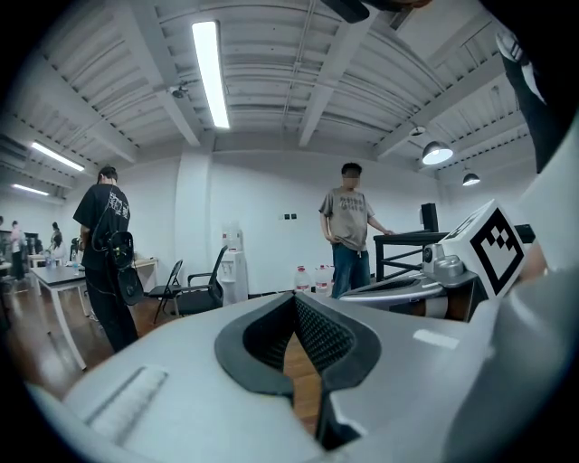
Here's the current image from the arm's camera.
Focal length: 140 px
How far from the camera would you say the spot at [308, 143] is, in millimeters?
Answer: 2248 mm
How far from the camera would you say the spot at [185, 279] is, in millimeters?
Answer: 1609 mm
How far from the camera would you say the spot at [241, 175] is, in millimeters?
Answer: 2044 mm
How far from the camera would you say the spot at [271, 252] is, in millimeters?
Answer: 2111 mm
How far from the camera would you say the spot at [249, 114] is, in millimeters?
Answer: 1632 mm
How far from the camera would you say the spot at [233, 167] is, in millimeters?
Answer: 2019 mm
